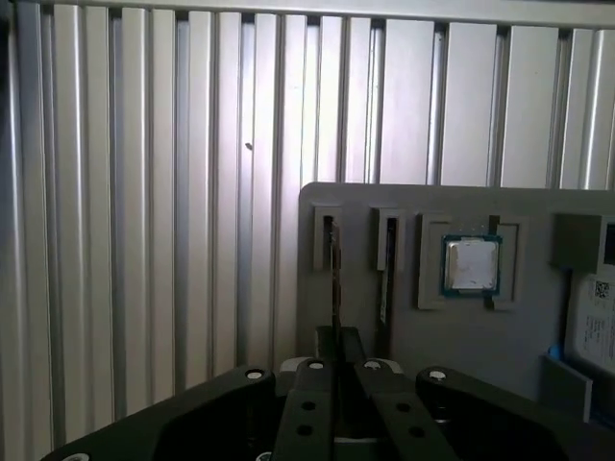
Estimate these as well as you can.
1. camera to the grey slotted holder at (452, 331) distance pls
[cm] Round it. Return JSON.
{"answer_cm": 24}
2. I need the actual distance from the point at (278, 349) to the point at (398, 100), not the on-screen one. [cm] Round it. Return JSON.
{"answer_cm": 18}
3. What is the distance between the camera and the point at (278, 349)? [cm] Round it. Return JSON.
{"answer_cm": 25}
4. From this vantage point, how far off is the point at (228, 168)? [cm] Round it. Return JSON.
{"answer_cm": 24}
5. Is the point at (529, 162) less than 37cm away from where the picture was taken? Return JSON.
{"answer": true}
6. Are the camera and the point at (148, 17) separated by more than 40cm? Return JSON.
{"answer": false}
